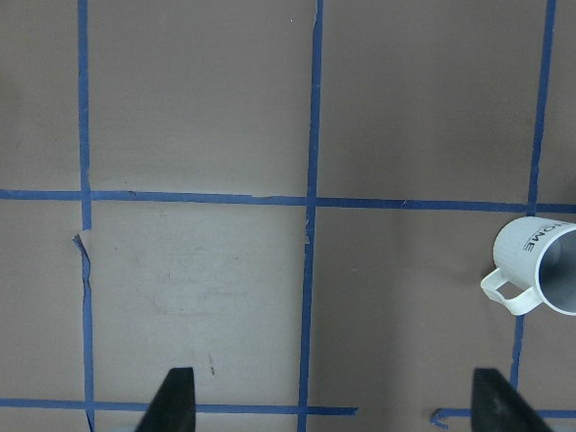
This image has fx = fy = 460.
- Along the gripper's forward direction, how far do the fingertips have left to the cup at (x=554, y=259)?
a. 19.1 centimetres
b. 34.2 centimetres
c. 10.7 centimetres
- b
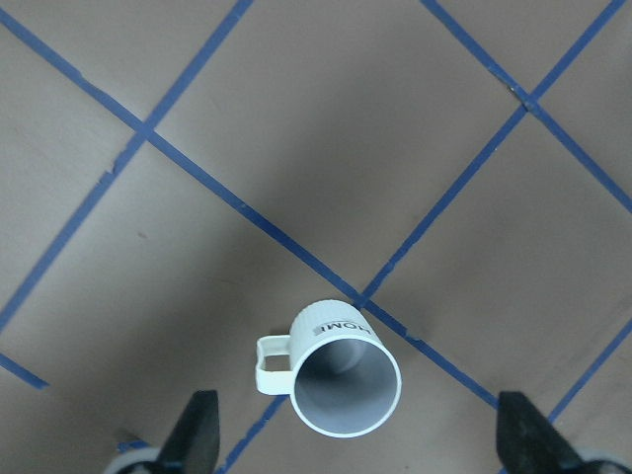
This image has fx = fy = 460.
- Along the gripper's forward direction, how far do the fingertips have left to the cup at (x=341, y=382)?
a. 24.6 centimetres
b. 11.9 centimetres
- a
